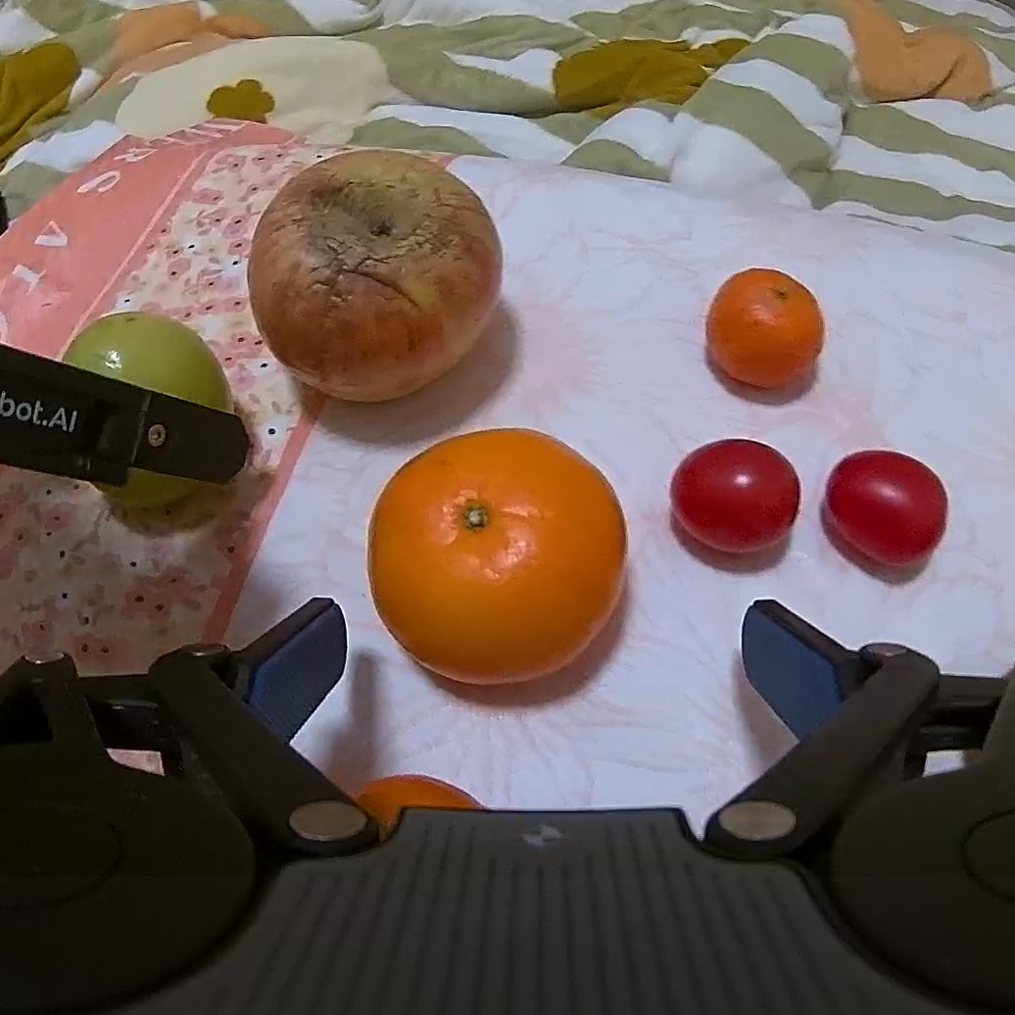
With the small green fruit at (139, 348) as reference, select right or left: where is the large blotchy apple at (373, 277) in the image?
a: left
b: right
b
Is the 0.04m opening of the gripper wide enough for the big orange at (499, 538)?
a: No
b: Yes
a
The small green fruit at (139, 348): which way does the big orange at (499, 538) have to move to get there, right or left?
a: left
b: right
a
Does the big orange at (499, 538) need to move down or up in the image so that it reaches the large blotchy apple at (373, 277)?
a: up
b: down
a
